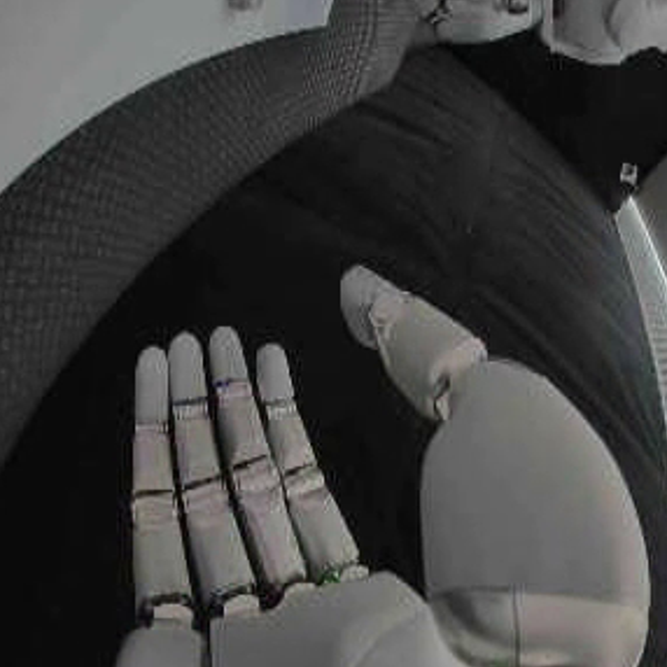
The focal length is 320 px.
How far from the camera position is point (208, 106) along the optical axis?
237mm

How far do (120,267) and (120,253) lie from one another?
0.011 metres

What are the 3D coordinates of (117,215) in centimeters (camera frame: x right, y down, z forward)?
(-16.0, -7.5, 20.4)

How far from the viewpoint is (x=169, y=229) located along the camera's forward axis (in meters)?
0.274

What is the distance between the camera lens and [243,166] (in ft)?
1.136

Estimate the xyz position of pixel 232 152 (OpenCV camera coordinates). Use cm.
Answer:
(-10.7, -15.3, 30.9)

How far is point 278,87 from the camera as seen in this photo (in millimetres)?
317

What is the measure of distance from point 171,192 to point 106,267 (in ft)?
0.249

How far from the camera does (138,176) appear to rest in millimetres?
206

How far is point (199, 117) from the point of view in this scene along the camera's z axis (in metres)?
0.236

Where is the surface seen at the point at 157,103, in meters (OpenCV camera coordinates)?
(-0.124, -0.132, 0.187)

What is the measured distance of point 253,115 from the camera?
0.306 meters

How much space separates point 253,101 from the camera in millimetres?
291

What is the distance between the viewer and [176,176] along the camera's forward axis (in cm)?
24.8

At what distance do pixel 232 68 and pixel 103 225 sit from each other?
145 millimetres
